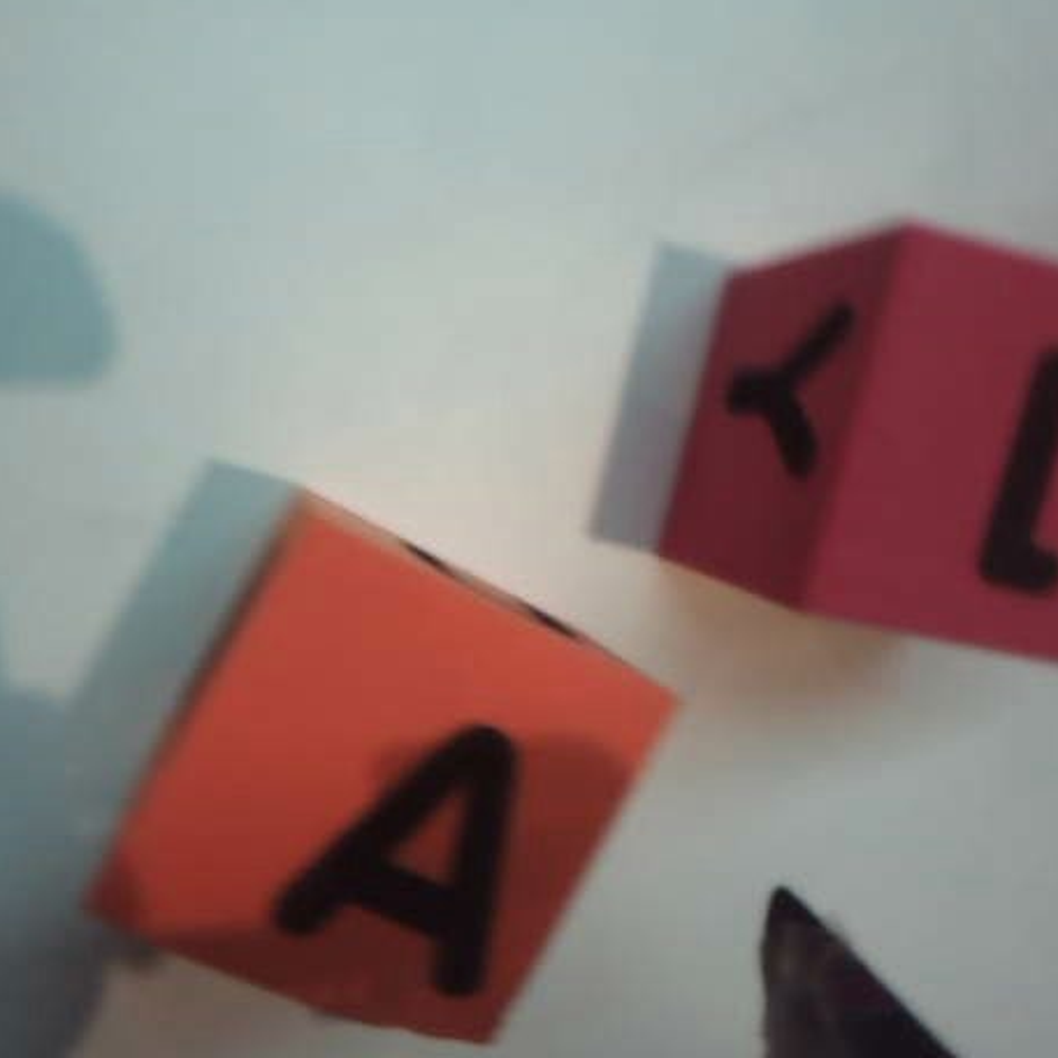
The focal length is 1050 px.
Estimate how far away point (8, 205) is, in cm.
16.1
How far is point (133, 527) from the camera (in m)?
0.17
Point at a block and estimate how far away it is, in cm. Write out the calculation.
Position in the image: (933, 441)
Opposite edges: (901, 627), (996, 247)
Span in pixels = √((996 - 901)² + (627 - 247)²) = 392 px
Physical span ≈ 4.9 cm
Distance = focal length × physical span / span in pixels = 1050 × 4.9 / 392 = 13.1 cm
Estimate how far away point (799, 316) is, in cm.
15.0
